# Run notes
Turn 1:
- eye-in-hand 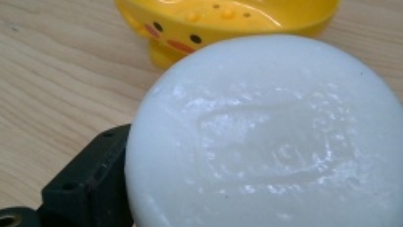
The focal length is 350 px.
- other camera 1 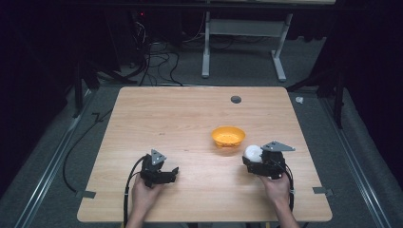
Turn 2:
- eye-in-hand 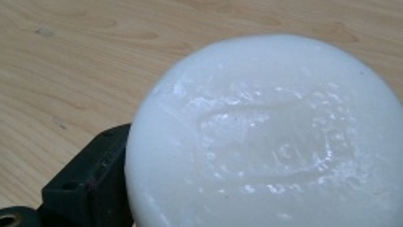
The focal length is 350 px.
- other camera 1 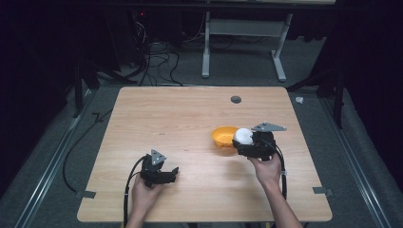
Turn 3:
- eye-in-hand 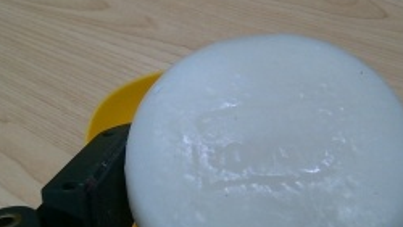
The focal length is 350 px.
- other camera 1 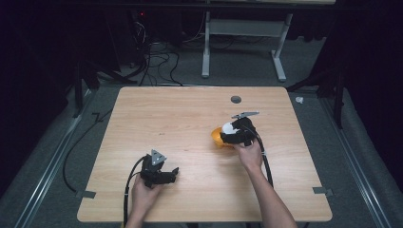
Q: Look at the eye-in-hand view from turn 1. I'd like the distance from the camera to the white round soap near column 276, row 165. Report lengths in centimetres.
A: 7.0
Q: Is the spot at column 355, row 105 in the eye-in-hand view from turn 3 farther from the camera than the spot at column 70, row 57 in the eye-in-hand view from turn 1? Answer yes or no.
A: No
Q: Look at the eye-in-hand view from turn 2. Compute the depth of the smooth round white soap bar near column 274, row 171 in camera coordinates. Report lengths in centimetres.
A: 7.1
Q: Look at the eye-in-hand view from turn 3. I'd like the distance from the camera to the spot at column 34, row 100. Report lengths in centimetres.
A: 21.1
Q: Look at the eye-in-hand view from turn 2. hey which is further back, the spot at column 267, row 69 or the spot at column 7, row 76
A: spot at column 7, row 76
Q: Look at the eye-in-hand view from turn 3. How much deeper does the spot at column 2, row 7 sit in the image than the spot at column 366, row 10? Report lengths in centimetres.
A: 4.6
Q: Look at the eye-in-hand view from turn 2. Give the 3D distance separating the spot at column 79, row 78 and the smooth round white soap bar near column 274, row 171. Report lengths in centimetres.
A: 27.1
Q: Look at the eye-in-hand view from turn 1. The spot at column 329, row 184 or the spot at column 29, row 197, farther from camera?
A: spot at column 29, row 197
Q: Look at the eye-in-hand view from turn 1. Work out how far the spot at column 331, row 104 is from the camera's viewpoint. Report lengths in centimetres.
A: 7.5
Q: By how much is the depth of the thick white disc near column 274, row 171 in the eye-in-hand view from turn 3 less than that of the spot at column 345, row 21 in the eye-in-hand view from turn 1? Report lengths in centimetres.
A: 15.8
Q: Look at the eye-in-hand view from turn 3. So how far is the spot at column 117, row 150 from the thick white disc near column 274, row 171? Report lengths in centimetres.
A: 3.8
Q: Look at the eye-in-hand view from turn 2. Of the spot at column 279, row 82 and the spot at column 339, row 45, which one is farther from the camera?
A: spot at column 339, row 45
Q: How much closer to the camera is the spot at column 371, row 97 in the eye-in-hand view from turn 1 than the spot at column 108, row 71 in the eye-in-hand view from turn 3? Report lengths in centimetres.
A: 13.7
